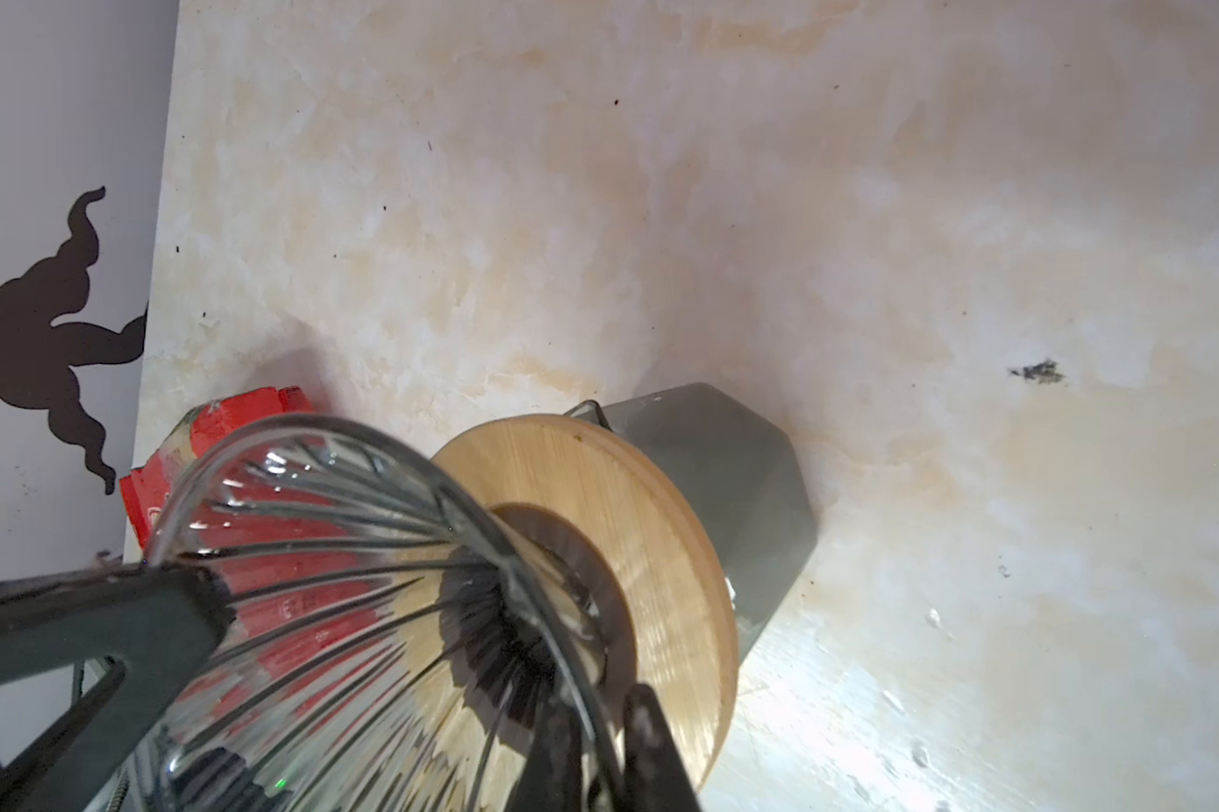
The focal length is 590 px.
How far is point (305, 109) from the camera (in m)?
0.344
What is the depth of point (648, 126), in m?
0.238
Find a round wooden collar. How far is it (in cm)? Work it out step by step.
Position in the image: (551, 462)
Opposite edges: (509, 418), (734, 697)
Span in the image = sqrt((734 - 509)^2 + (697 - 418)^2) = 358 px
Physical span ≈ 7.8 cm
Depth = focal length * physical span / span in the image = 590 * 7.8 / 358 = 12.9 cm
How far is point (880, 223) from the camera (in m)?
0.198
